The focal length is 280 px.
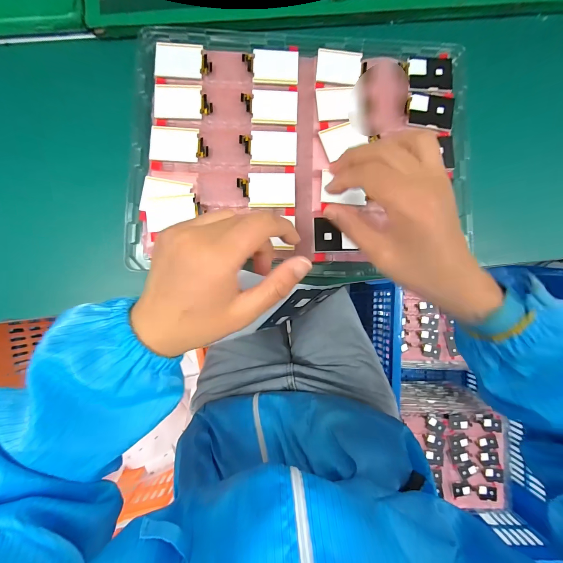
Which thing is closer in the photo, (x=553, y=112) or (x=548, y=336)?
(x=548, y=336)

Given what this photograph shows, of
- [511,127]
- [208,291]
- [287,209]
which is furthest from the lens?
[511,127]

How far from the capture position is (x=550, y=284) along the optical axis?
0.71 metres

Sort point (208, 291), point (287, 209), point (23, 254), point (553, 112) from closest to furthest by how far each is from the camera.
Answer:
point (208, 291) → point (287, 209) → point (553, 112) → point (23, 254)

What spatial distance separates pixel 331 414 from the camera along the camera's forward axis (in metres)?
0.37

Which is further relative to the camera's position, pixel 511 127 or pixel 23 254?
pixel 23 254

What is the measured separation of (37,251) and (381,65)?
133.7cm

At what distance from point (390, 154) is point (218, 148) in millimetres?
175

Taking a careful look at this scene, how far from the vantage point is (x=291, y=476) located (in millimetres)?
225

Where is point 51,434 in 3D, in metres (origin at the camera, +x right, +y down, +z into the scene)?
(-0.148, 0.098, 0.177)

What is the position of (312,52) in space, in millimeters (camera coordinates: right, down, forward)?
(33, -242, 291)

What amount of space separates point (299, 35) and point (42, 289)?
1367 mm

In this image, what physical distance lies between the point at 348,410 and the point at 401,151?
331 millimetres

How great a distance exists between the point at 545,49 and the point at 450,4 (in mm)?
616

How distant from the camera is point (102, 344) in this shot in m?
0.18

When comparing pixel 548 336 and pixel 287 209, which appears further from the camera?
pixel 287 209

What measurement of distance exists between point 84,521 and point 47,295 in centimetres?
130.2

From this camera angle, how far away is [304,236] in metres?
0.28

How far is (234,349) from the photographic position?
487 millimetres

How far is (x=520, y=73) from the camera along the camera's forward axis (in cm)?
73.1

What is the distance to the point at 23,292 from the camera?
3.723ft

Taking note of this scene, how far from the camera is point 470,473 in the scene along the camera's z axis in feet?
2.31

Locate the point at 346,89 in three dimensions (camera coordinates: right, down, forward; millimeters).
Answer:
(69, -204, 294)
